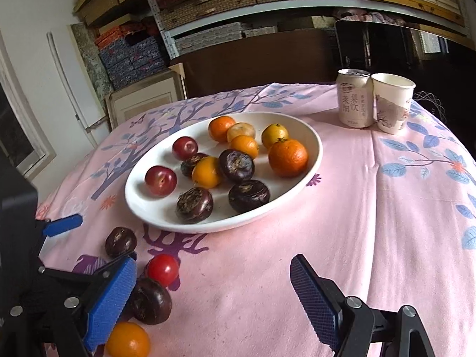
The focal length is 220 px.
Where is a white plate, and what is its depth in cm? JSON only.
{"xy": [314, 161], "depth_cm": 21.1}
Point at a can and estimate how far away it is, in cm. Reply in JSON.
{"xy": [354, 102], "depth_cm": 26.2}
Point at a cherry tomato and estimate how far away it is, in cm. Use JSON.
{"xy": [162, 269], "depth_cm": 17.8}
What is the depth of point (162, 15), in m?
0.900
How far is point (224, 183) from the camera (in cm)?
26.6
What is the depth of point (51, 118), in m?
1.046
